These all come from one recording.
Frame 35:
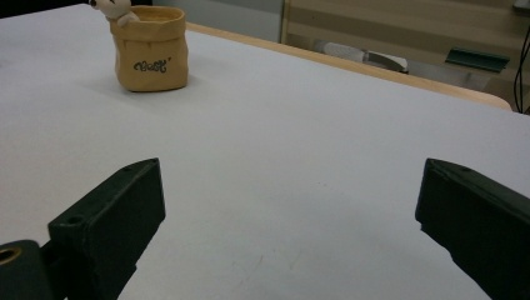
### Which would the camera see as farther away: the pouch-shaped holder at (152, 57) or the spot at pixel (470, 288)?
the pouch-shaped holder at (152, 57)

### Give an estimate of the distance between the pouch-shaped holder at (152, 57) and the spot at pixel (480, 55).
1342 millimeters

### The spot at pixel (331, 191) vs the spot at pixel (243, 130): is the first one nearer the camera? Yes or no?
yes

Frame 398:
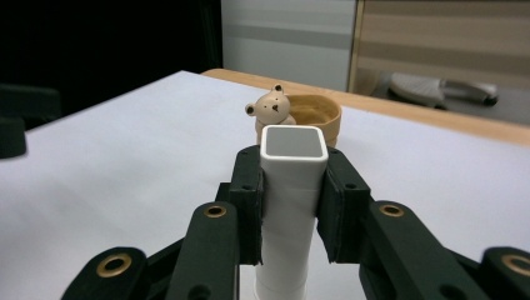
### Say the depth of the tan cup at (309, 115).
274 millimeters

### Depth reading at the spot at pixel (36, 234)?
242 millimeters

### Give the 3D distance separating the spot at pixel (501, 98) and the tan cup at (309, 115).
2024 millimeters

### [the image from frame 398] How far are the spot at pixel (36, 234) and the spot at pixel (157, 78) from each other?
1290 millimeters

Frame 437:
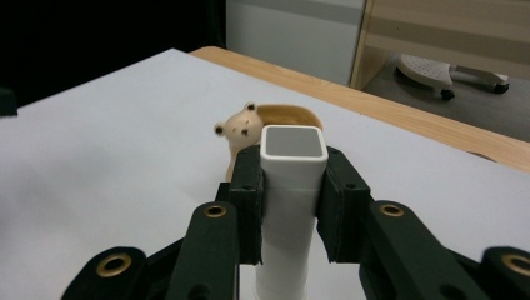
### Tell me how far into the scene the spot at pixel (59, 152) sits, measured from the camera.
321 millimeters

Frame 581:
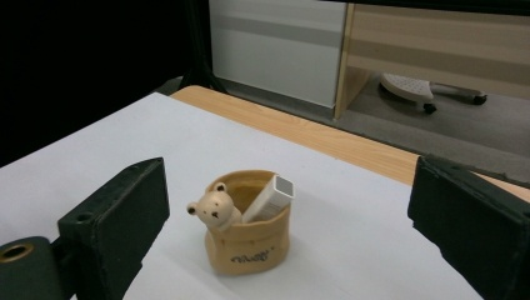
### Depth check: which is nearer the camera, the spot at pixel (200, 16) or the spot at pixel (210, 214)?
the spot at pixel (210, 214)

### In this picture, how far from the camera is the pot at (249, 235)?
218 millimeters

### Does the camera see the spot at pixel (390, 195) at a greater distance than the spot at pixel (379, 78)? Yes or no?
no

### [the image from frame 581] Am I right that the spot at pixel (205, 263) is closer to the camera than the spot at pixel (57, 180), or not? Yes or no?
yes

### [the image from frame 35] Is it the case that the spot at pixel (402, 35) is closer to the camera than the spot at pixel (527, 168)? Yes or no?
no

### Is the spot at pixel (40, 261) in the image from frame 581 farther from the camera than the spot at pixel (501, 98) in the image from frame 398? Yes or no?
no

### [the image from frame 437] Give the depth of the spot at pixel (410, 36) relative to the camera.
1197 millimeters

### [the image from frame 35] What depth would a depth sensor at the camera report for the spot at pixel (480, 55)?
1114 millimeters

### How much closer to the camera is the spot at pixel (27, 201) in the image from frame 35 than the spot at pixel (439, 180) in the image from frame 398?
82 millimeters

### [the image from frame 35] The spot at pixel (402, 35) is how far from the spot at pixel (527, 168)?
1191 millimeters

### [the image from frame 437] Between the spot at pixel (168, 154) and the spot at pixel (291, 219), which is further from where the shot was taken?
the spot at pixel (168, 154)

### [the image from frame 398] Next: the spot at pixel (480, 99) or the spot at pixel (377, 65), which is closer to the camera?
the spot at pixel (377, 65)

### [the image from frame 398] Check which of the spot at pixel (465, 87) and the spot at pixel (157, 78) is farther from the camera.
the spot at pixel (465, 87)

